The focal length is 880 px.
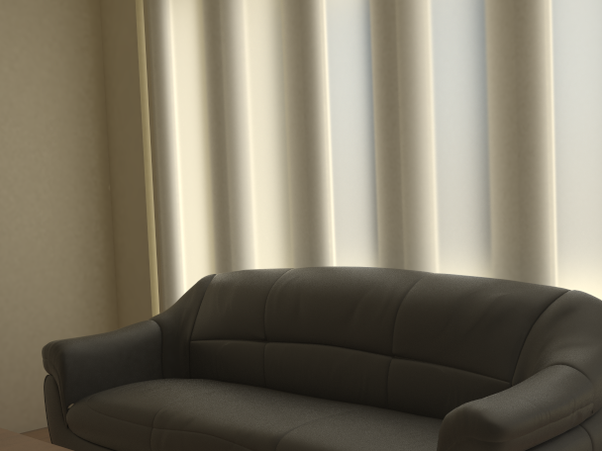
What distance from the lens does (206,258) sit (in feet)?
15.1

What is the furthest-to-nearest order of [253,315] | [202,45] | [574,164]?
1. [202,45]
2. [253,315]
3. [574,164]

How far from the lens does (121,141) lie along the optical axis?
16.8 ft

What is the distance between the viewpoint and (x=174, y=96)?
186 inches

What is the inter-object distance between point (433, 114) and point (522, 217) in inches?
22.7

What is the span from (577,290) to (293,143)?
1618 mm

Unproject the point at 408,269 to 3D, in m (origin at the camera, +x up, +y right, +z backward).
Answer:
(-0.19, 0.45, -3.68)

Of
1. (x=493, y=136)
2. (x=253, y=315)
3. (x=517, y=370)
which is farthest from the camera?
(x=253, y=315)

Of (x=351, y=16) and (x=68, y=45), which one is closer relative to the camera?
(x=351, y=16)

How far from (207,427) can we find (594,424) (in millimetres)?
1288

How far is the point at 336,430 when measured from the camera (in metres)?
2.80

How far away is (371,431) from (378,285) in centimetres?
74

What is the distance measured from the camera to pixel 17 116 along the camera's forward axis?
4.80 meters

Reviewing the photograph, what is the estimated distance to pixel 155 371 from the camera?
4019 millimetres

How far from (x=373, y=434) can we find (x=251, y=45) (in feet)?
7.26

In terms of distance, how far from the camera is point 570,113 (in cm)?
315

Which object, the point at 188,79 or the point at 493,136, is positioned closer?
the point at 493,136

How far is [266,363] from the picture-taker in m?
3.65

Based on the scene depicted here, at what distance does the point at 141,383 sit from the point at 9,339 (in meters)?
1.33

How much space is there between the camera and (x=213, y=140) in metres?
4.51

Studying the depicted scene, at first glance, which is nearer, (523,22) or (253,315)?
(523,22)

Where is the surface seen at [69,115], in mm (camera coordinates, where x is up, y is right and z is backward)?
(626, -1314, -5028)

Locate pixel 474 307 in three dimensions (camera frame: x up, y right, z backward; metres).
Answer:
(-0.28, 0.60, -3.04)
